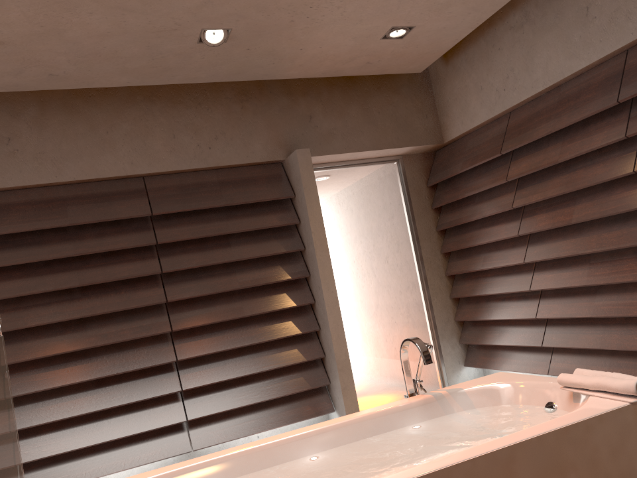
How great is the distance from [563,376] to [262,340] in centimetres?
217

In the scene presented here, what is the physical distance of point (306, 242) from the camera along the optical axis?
4085 millimetres

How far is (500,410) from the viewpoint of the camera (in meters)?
2.40

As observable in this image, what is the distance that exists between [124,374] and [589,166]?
3.07 m

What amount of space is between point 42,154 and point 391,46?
7.61ft

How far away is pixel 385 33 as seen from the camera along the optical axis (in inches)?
142

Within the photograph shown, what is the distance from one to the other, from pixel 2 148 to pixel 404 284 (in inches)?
118

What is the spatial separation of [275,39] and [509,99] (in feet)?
5.40

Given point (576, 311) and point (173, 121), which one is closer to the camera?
point (576, 311)

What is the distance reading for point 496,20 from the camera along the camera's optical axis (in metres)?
3.96

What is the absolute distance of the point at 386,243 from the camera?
4745mm

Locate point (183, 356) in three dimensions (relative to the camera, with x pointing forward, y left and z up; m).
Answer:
(3.73, 0.86, -0.75)

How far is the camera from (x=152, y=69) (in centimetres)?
351

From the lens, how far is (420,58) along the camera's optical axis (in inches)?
163

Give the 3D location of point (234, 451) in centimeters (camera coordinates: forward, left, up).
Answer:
(221, 32, -80)

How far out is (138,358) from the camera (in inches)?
144

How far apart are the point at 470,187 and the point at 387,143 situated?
0.72 metres

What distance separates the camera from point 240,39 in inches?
131

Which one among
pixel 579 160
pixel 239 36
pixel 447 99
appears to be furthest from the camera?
pixel 447 99

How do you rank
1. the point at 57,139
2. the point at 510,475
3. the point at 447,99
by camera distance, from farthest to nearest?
the point at 447,99, the point at 57,139, the point at 510,475

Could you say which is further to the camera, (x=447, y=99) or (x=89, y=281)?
(x=447, y=99)

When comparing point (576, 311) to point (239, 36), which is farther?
point (576, 311)

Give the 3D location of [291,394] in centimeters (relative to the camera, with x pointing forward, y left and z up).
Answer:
(394, 18, -104)
